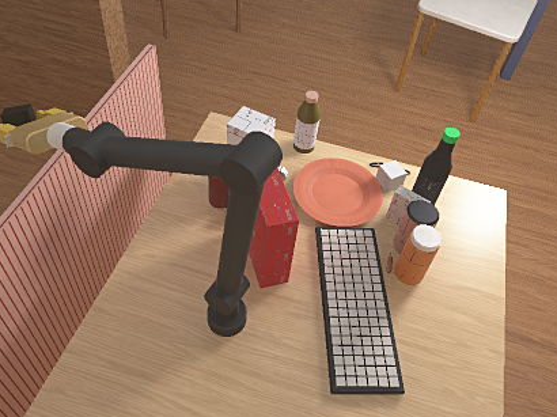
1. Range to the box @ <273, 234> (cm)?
Roughly 92.3 cm.
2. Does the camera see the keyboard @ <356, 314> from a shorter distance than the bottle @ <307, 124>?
yes
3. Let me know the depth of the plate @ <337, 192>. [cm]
Roughly 123.3 cm from the viewpoint.
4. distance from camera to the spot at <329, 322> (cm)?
Maybe 101.1 cm.
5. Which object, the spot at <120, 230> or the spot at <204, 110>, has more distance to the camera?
Looks like the spot at <204, 110>.
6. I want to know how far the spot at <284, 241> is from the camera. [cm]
95.1 cm, roughly.
